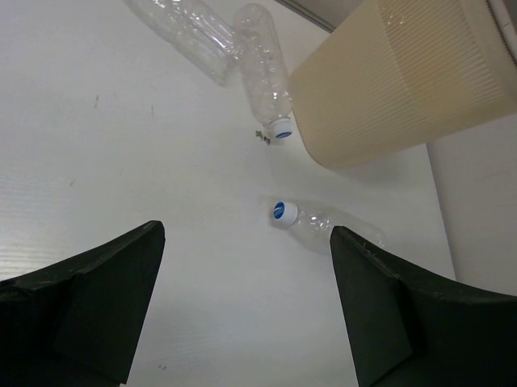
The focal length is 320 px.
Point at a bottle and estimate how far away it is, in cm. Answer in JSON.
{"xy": [261, 64], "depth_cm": 49.9}
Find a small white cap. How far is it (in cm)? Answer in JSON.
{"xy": [284, 211], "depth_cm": 43.2}
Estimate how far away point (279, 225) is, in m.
0.469
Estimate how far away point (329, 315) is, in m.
0.480
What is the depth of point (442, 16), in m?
0.337
